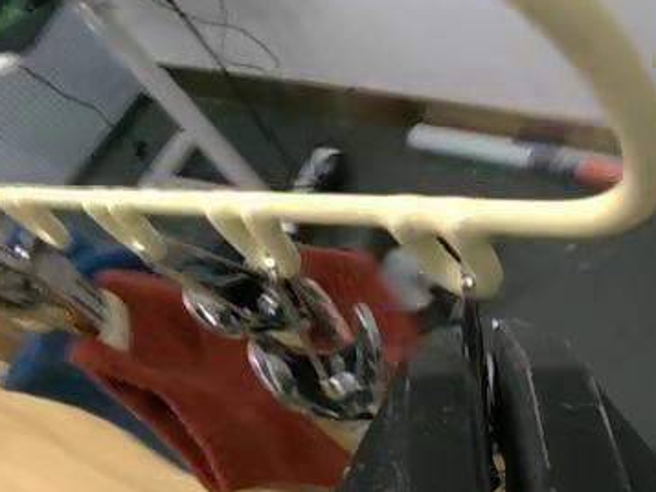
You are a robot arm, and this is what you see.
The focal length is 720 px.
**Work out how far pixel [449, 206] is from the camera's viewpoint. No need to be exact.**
0.09 m

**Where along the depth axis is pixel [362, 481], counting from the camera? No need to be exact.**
0.07 m

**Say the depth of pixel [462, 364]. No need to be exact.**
0.08 m

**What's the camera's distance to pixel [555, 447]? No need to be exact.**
0.07 m

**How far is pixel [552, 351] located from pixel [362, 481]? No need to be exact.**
0.03 m

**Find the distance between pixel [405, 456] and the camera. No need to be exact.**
0.07 m

